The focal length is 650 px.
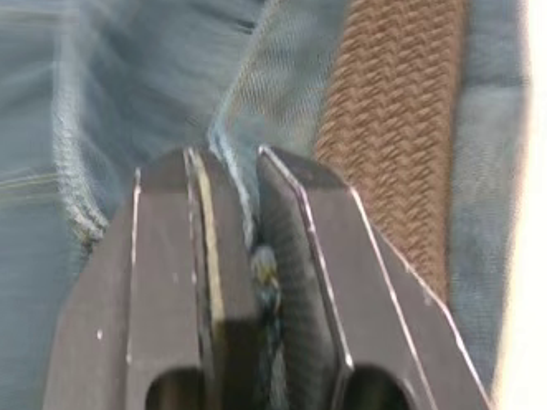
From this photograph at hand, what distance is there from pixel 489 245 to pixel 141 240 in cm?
8.1

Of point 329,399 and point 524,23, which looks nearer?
point 329,399

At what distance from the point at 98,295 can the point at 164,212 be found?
0.038 ft

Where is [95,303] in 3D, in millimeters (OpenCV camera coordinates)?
(-17, 9, 61)

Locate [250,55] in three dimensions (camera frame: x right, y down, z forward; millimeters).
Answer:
(-5, -31, 136)

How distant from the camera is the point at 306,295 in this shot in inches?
2.55

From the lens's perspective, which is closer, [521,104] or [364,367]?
[364,367]

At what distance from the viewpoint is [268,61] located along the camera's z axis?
0.444 ft

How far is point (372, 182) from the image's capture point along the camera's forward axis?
0.120 meters

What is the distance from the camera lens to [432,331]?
62 mm

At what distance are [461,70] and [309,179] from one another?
3.29 inches

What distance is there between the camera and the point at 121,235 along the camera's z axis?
2.62 inches

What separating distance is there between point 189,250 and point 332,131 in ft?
0.210

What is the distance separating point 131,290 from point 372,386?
0.076 ft

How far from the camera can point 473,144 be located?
0.138m

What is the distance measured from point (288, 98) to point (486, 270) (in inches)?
1.90

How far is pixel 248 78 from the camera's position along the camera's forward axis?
0.433ft

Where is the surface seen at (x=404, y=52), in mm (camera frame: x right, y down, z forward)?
(27, -32, 138)

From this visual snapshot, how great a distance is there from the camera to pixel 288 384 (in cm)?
6.7

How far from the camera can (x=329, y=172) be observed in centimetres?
8.0
